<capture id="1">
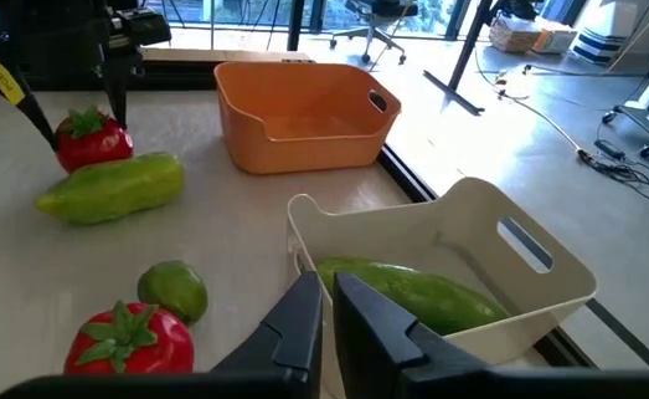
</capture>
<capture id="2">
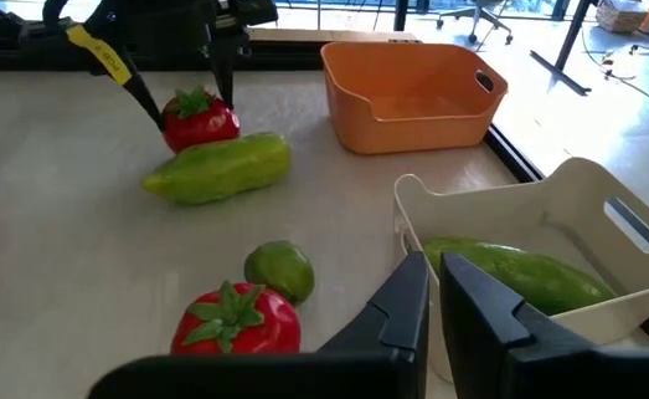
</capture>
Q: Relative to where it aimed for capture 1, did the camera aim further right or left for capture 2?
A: Left.
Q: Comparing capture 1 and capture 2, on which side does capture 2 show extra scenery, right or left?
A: Left.
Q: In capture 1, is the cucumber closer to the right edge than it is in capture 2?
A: No.
